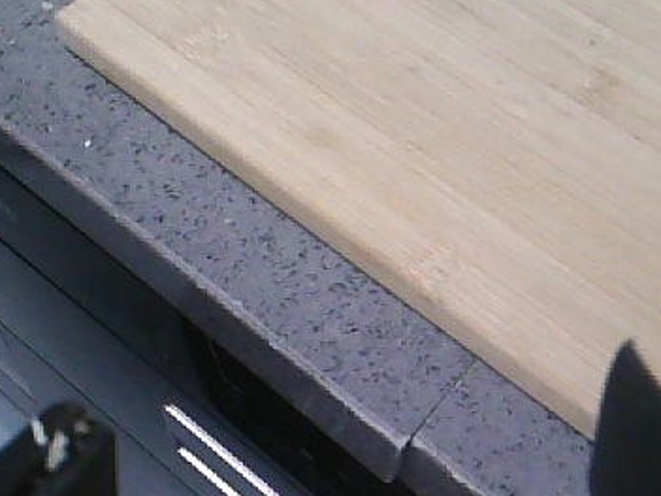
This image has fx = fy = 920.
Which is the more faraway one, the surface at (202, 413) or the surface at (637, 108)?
the surface at (202, 413)
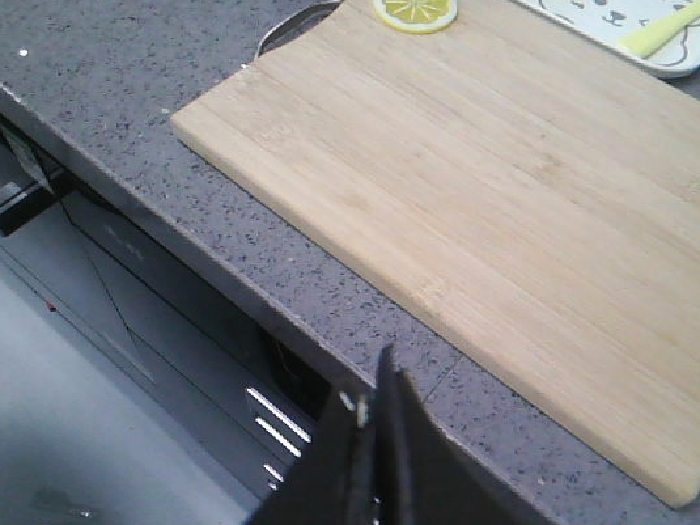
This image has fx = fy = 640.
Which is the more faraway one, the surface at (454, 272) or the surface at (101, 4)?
the surface at (101, 4)
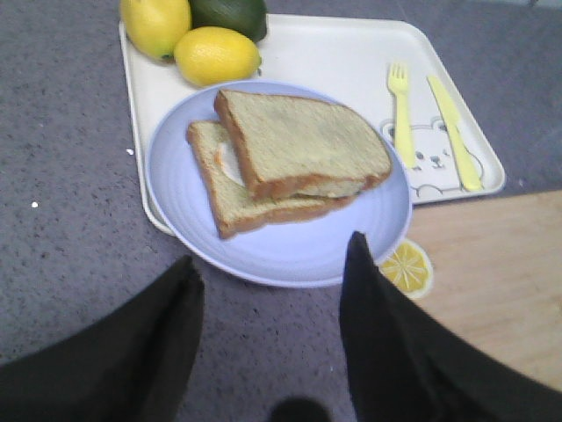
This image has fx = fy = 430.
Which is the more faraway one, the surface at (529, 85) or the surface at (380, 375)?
the surface at (529, 85)
